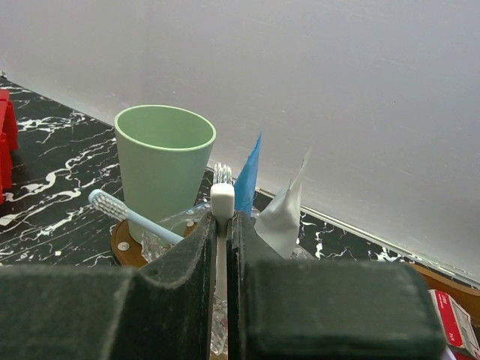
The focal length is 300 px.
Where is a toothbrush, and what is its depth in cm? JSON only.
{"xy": [222, 193], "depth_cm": 12.3}
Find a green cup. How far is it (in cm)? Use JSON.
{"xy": [172, 163], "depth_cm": 23.6}
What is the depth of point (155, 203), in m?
0.26
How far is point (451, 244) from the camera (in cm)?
44.5
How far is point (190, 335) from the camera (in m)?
0.06
